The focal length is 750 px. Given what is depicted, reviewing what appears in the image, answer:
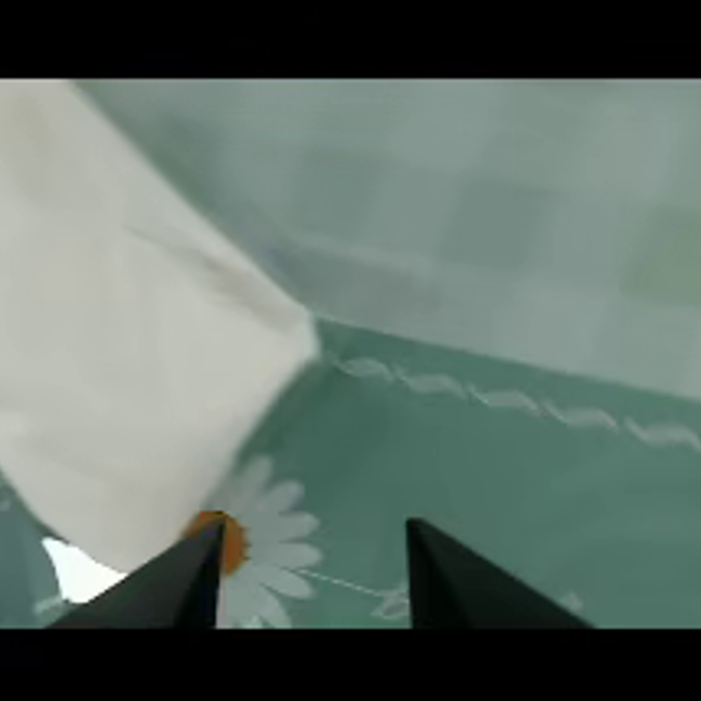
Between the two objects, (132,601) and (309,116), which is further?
(309,116)

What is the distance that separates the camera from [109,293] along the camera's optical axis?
0.411 m

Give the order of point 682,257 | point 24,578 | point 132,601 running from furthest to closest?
point 24,578, point 682,257, point 132,601

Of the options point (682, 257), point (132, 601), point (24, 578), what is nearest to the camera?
point (132, 601)

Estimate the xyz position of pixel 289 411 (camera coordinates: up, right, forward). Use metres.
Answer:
(-0.032, -0.032, 0.390)

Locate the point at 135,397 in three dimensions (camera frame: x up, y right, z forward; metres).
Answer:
(-0.027, -0.120, 0.414)

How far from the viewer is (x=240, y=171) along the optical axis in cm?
37.4

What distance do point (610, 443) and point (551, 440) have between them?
25 mm

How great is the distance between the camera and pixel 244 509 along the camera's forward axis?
41.0 centimetres

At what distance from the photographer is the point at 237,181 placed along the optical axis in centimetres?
37.5

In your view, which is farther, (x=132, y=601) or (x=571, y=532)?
(x=571, y=532)

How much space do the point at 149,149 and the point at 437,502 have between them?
0.232 m

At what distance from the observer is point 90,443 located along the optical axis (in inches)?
16.66

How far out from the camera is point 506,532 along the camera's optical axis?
365 millimetres

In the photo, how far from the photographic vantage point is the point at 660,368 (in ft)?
1.090

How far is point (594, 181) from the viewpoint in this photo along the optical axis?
0.327 meters

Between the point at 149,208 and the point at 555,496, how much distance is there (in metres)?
0.250

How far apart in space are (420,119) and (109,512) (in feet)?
0.890

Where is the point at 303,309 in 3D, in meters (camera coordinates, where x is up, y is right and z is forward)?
(0.020, -0.024, 0.376)

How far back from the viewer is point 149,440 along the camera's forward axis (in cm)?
41.3

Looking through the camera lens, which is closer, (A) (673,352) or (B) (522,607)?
(B) (522,607)

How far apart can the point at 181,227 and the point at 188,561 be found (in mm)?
261

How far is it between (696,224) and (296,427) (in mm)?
204
